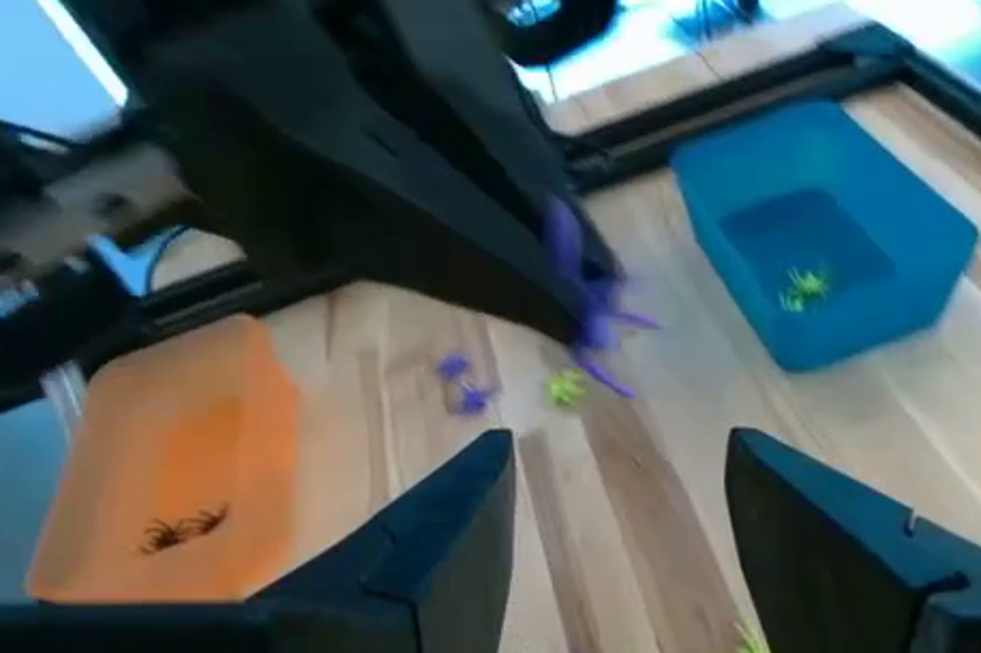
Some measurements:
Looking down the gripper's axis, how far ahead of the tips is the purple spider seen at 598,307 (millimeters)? 17 mm
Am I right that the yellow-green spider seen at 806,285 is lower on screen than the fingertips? No
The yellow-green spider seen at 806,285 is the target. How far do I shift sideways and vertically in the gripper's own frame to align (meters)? Right 0.153 m, then down 0.078 m
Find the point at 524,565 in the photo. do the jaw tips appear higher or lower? Higher
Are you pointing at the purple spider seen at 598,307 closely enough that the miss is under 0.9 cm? No
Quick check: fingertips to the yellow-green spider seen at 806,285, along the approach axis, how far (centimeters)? 36.4 cm
